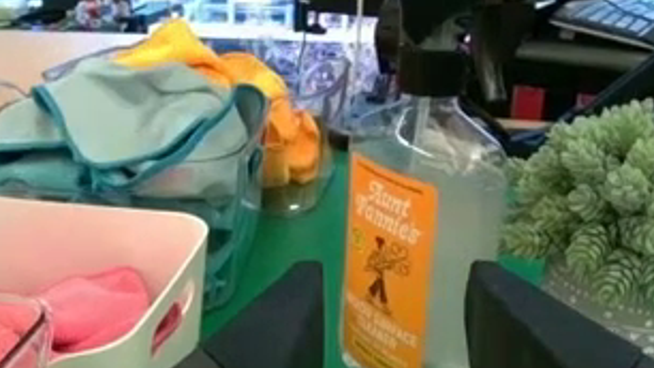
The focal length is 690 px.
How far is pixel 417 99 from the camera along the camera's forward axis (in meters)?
0.32

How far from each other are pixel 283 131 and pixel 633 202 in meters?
0.34

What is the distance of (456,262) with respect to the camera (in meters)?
0.32

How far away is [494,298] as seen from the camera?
8.9 centimetres

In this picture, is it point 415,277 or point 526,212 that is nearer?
point 415,277

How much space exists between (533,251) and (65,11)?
2102 mm

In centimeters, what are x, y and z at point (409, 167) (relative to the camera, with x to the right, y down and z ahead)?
(3.7, -0.7, 31.7)

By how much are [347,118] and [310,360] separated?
722 mm

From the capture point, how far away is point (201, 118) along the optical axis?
17.31 inches

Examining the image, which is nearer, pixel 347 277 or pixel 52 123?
pixel 347 277

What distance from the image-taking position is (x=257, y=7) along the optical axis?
3.36m

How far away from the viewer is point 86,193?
1.324ft

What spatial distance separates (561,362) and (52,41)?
127.2 cm

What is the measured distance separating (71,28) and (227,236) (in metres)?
1.67

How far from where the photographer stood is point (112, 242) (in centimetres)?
39.0

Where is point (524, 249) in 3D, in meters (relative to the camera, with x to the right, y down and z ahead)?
(0.107, 0.035, 0.380)

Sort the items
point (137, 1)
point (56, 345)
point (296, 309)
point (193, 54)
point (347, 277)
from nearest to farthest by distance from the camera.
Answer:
point (296, 309), point (56, 345), point (347, 277), point (193, 54), point (137, 1)

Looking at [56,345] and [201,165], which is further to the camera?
[201,165]

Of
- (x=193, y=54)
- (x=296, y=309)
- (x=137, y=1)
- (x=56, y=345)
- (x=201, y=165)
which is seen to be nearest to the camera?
(x=296, y=309)

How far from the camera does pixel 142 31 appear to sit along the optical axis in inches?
81.05

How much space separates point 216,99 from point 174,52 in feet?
0.40

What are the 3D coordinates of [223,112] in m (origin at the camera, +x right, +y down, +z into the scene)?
(-0.067, -0.046, 0.442)

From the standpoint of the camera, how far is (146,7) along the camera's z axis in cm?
229.9
